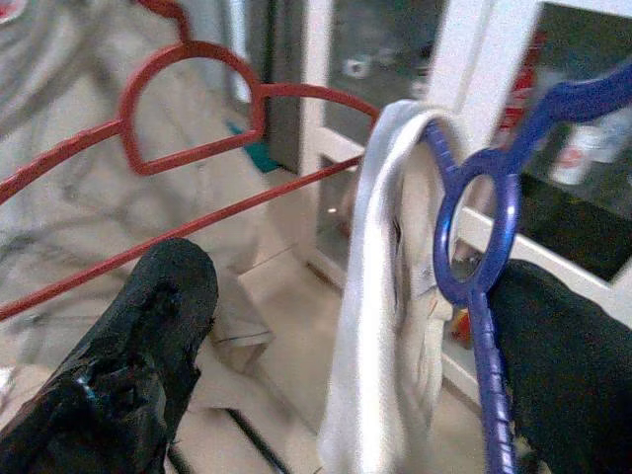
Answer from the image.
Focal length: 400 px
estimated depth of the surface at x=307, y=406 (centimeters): 89
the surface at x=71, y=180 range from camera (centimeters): 32
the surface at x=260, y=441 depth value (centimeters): 83
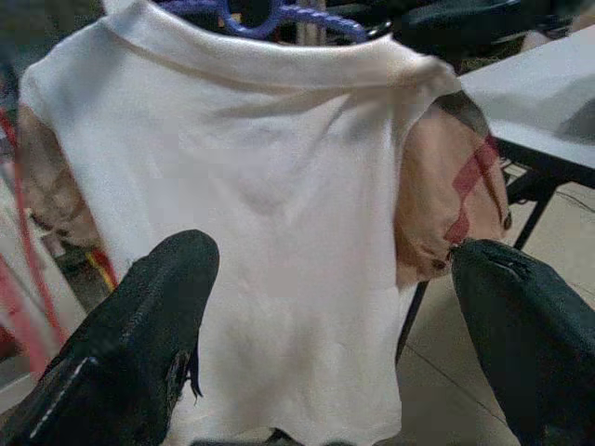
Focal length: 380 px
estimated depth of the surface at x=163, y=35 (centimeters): 24
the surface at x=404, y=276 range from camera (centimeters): 36
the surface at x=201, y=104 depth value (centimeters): 28
